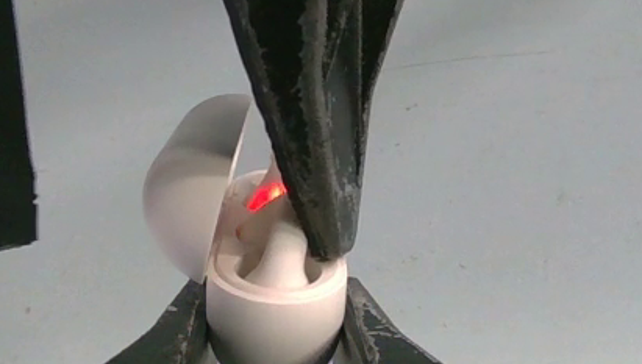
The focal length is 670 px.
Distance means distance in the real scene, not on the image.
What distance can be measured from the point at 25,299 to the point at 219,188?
406mm

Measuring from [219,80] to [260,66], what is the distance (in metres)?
0.403

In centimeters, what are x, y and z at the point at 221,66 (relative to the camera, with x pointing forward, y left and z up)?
(48.4, 7.2, 8.3)

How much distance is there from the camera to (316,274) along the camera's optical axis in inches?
4.38

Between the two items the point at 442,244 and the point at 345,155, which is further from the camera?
the point at 442,244

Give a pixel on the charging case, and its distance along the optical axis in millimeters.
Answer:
(275, 336), 107 millimeters

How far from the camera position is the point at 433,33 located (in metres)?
0.451

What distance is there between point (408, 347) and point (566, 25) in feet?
1.235

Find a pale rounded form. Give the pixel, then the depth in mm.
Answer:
(266,260), 108 mm

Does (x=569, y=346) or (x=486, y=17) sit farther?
(x=486, y=17)

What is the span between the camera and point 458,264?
15.59 inches

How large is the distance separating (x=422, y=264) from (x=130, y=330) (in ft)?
0.635

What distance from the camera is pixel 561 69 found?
0.423 m

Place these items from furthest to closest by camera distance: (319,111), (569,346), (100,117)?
(100,117), (569,346), (319,111)

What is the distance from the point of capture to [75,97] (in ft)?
1.665

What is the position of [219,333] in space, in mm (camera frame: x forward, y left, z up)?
(111, 17, -25)

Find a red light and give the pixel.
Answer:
(264, 196)

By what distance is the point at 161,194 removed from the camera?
0.366 feet

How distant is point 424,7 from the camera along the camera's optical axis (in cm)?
46.0

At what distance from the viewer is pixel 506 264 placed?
390mm
